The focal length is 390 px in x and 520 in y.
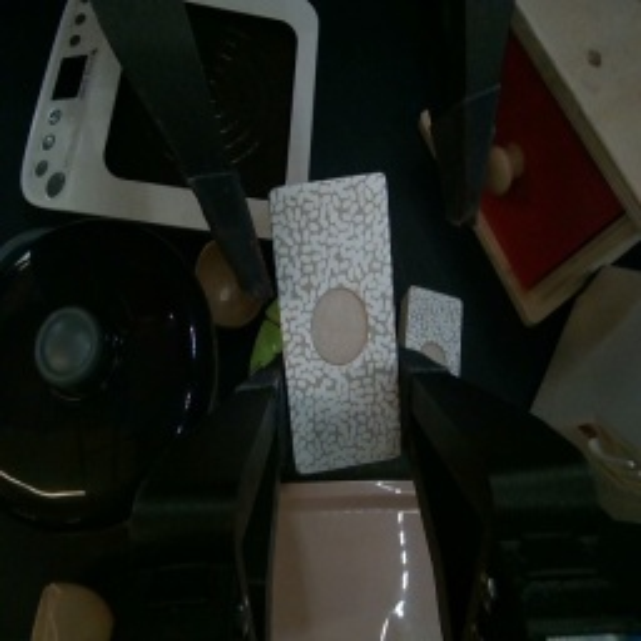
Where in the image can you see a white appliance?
(254, 96)

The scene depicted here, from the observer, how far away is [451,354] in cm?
25.5

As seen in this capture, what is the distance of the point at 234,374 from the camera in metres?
0.238

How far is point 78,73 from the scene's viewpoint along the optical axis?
0.244 meters

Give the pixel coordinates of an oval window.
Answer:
(334, 321)

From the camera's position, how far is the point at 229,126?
0.826ft

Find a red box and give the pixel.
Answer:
(564, 176)
